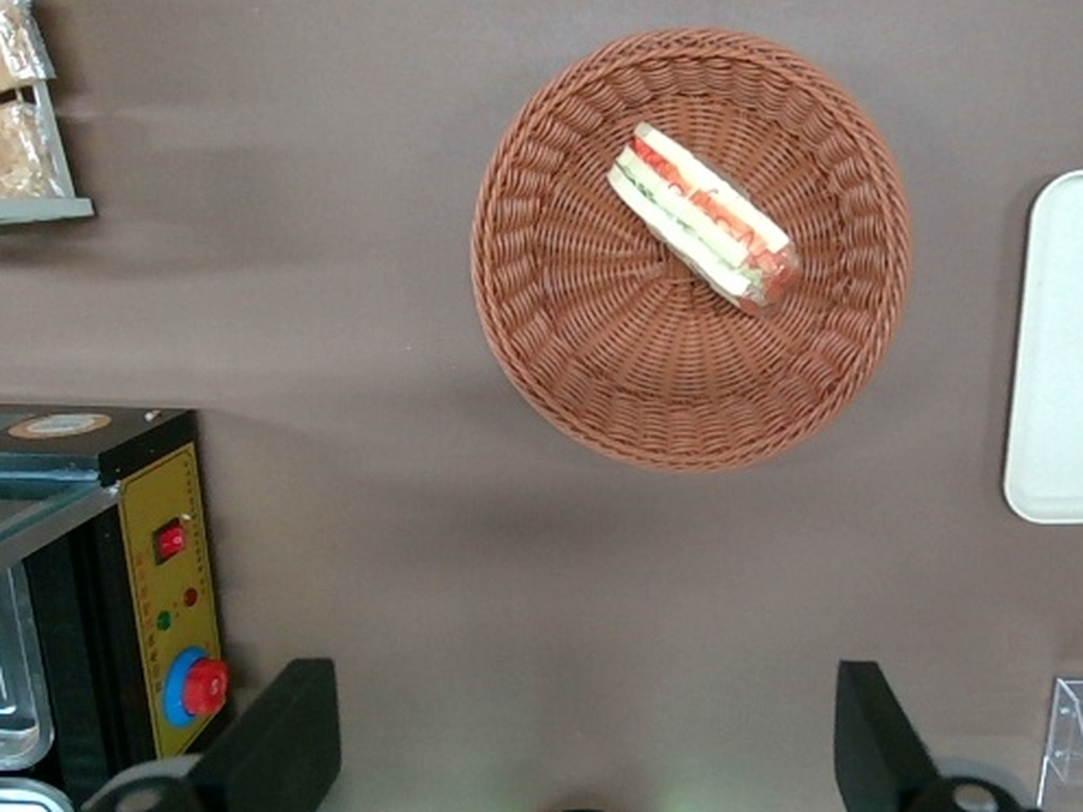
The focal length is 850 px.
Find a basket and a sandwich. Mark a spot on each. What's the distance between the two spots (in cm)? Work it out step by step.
Basket: pixel (586, 369), depth ≈ 62.6 cm
Sandwich: pixel (701, 219), depth ≈ 51.2 cm
Difference across the image ≈ 11.7 cm
Depth difference = 62.6 - 51.2 = 11.4 cm
Total distance = √(difference across the image² + depth difference²) = √(11.7² + 11.4²) = 16.3 cm
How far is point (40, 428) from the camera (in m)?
0.595
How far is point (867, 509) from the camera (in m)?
0.666
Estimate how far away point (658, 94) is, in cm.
57.4
